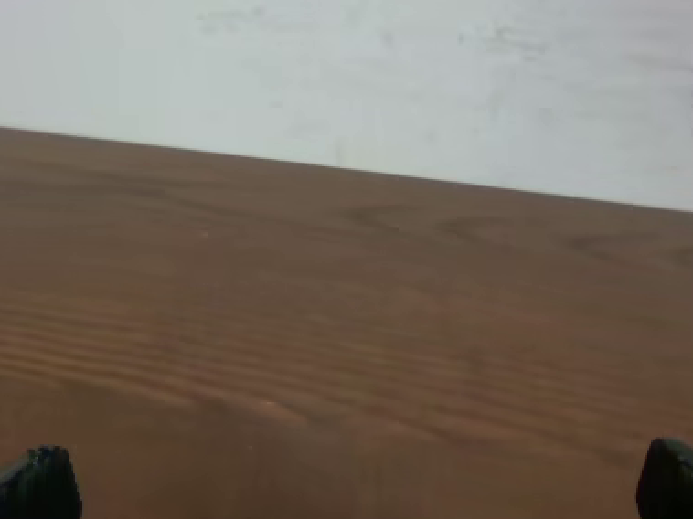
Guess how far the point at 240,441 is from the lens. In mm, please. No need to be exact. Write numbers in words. three hundred ten millimetres
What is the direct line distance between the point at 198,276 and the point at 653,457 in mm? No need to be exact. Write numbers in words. three hundred seventy-nine millimetres
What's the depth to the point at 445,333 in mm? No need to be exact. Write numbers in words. four hundred three millimetres
